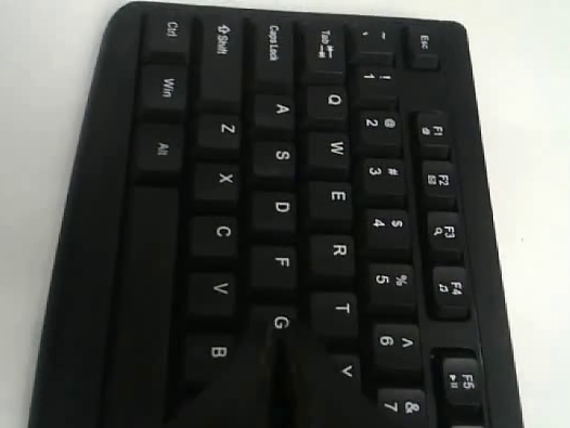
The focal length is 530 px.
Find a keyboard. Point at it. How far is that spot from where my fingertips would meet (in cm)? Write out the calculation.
Where the fingertips would meet: pixel (279, 387), depth ≈ 12.0 cm
Keyboard: pixel (279, 170), depth ≈ 17.8 cm
Ahead = object depth - fingertip depth = 17.8 - 12.0 = 5.8 cm
Right of the fingertips ≈ 0.1 cm
Down from the fingertips ≈ -5.6 cm
Straight-line distance = √(ahead² + right² + down²) = √(5.8² + 0.1² + (-5.6)²) = 8.1 cm
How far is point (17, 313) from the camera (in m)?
0.17
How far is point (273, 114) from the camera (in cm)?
18.5
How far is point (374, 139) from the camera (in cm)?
18.5
